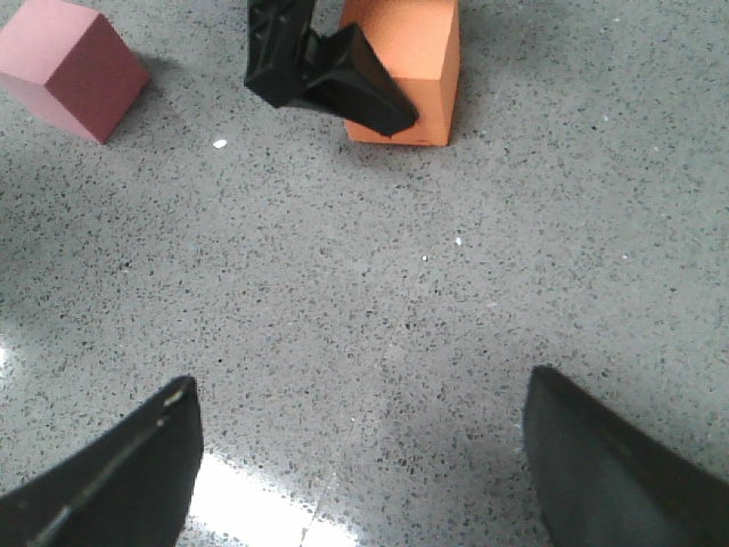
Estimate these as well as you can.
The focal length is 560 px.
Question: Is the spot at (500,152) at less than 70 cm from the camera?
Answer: Yes

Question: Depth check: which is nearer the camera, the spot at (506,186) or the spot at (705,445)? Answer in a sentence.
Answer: The spot at (705,445) is closer to the camera.

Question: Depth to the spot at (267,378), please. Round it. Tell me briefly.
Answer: Depth: 29 cm.

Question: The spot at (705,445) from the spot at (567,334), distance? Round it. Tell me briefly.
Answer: About 7 cm.

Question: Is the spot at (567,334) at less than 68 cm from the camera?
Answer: Yes

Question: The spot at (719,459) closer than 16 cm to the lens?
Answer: No

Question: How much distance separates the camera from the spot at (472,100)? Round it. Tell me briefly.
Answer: Estimated at 34 cm.

